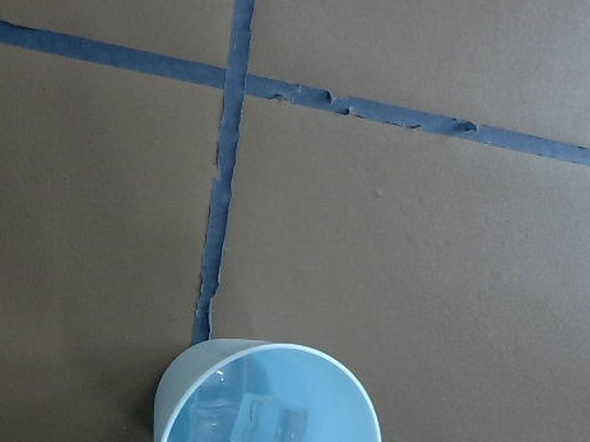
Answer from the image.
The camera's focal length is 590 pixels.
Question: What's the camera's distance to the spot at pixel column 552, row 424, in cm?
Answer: 33.0 cm

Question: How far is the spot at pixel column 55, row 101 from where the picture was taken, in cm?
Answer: 24.9 cm

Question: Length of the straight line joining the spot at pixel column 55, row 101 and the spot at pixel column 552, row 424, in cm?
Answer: 30.3 cm

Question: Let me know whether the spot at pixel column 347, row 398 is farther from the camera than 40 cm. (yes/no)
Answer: no

